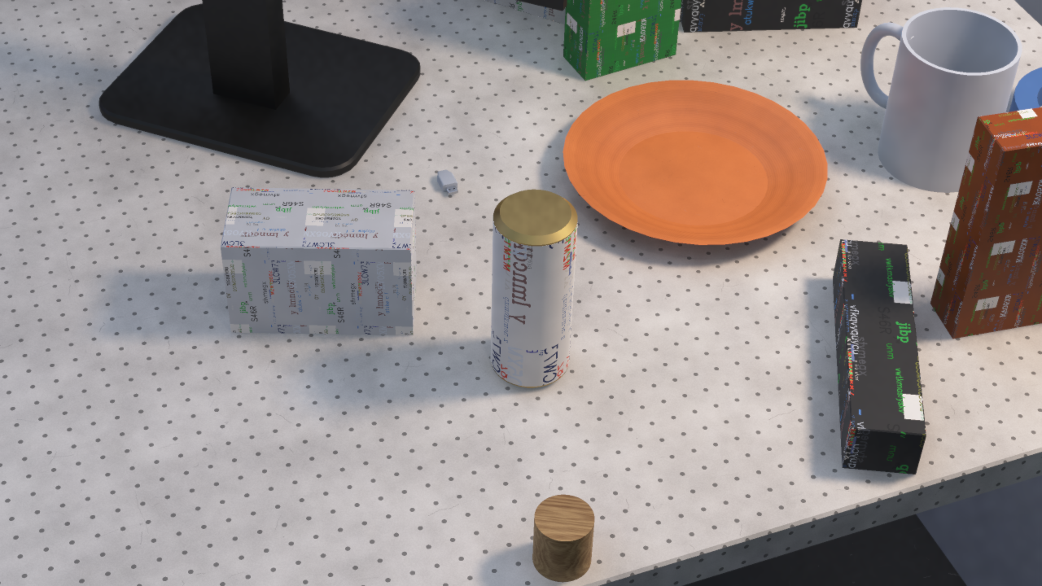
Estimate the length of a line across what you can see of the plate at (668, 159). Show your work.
True span ≈ 19.9 cm
Edge pixels: (563, 149), (827, 175)
Span in pixels = √((827 - 563)² + (175 - 149)²) = 265 px
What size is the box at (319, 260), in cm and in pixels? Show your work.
True span ≈ 12.7 cm
Edge pixels: (222, 259), (415, 262)
Span in pixels = √((415 - 222)² + (262 - 259)²) = 193 px
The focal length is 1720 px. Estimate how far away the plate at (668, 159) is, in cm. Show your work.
Depth = focal length · true span / span in pixels = 1720 · 19.9 / 265 = 129.2 cm
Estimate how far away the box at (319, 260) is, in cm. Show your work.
Depth = focal length · true span / span in pixels = 1720 · 12.7 / 193 = 113.2 cm
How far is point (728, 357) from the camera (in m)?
1.176
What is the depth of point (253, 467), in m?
1.093
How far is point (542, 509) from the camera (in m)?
1.023
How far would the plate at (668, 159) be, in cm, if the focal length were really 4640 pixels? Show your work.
Depth = focal length · true span / span in pixels = 4640 · 19.9 / 265 = 348.4 cm
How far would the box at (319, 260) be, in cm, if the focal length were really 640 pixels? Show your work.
Depth = focal length · true span / span in pixels = 640 · 12.7 / 193 = 42.1 cm
